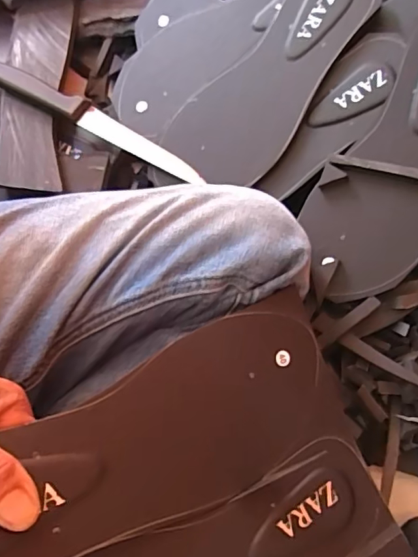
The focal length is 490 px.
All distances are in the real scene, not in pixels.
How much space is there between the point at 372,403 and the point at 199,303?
0.529 feet

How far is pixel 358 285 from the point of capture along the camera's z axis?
383mm

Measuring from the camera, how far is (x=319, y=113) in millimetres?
418

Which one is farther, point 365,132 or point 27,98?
point 27,98

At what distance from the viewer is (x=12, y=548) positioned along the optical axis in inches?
8.84

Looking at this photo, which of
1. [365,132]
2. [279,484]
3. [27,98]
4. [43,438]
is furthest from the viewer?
[27,98]

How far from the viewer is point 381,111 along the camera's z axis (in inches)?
15.74

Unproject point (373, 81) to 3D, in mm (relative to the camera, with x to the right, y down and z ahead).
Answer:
(139, -166, 405)

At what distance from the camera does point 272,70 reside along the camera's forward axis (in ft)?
1.401

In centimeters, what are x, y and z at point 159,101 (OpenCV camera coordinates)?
(-4.7, -16.9, 47.1)

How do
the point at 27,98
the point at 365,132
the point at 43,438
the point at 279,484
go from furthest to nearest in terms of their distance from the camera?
1. the point at 27,98
2. the point at 365,132
3. the point at 279,484
4. the point at 43,438

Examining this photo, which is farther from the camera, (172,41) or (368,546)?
(172,41)

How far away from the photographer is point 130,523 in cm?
25.5

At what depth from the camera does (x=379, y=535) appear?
307 mm

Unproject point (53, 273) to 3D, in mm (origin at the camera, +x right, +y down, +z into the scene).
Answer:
(-102, -3, 327)

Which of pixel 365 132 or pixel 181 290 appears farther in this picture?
pixel 365 132

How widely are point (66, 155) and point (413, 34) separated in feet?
1.038

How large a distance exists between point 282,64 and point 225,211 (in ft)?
0.605

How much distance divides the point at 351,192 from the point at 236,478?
0.778 ft

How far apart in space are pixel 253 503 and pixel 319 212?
0.749ft

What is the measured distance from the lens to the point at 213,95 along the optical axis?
0.443 meters

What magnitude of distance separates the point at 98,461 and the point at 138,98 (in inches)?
13.81

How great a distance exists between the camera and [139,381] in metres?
0.280
